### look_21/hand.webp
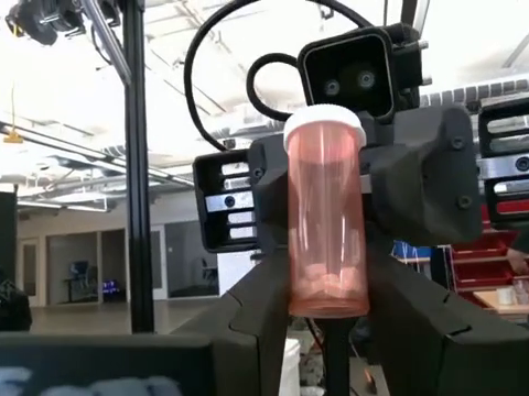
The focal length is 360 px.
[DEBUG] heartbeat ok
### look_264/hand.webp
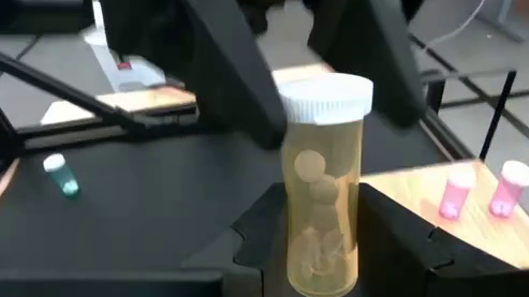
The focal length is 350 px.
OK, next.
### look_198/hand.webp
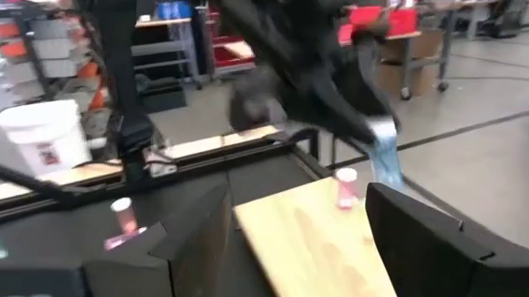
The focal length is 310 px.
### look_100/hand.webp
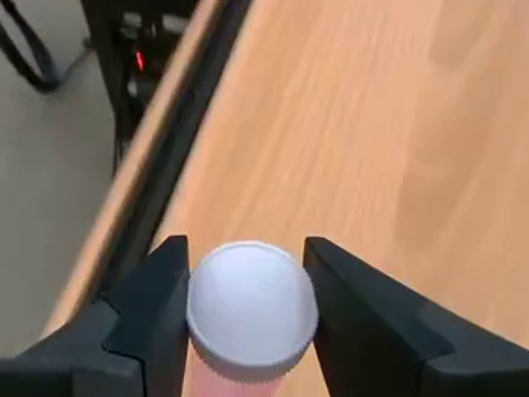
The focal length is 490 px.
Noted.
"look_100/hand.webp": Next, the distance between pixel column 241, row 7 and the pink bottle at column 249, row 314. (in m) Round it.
0.2 metres
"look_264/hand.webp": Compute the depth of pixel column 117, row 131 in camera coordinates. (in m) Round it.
0.6 metres
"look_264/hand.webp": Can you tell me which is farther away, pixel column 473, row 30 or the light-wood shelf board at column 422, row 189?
Pixel column 473, row 30
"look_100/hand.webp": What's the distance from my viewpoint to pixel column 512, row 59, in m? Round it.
0.3 metres
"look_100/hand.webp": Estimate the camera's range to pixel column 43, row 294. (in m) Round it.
1.0 metres
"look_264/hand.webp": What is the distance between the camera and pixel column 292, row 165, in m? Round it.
0.1 metres
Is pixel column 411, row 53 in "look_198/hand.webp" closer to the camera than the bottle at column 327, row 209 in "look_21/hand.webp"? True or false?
False
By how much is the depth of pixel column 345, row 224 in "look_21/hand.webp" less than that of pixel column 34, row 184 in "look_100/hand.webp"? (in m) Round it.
1.0 metres
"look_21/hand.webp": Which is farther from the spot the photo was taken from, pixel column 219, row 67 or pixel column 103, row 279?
Pixel column 103, row 279
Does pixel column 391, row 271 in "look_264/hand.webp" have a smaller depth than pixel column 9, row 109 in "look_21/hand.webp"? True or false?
True
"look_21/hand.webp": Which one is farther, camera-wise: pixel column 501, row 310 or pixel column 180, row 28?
Pixel column 180, row 28
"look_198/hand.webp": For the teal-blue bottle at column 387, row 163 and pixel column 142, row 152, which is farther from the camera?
Pixel column 142, row 152
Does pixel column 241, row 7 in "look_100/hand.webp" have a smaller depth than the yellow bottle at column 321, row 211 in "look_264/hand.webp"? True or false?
False
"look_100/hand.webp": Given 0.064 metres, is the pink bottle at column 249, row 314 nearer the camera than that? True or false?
False
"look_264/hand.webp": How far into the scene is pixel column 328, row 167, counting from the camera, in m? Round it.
0.1 metres
